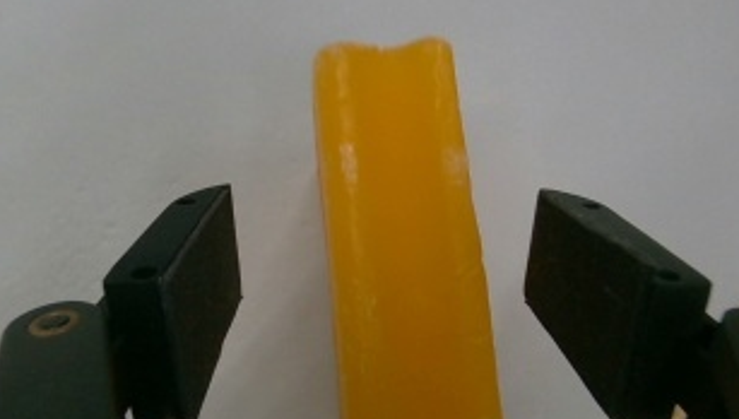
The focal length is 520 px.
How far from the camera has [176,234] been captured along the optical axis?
0.09 m

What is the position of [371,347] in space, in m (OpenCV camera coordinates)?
(0.000, 0.025, 0.094)

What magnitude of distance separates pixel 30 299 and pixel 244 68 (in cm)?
9.9

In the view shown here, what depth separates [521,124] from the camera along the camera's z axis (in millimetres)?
183

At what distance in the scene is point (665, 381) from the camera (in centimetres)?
7.9

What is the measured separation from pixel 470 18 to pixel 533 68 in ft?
0.09

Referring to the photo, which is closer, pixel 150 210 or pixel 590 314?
pixel 590 314

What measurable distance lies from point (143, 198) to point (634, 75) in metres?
0.17

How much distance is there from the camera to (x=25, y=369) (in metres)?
0.06

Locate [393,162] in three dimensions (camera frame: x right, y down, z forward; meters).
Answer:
(0.004, -0.009, 0.101)

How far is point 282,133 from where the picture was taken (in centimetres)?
17.2

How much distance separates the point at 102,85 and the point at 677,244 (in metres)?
0.20

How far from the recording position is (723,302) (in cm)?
17.4

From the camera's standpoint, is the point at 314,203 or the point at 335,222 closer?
the point at 335,222

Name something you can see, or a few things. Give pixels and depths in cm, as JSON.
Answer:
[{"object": "orange bar", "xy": [405, 311], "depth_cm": 9.5}]

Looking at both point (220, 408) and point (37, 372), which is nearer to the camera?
point (37, 372)

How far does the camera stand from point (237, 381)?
0.495 ft

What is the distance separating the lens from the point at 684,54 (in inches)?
7.74
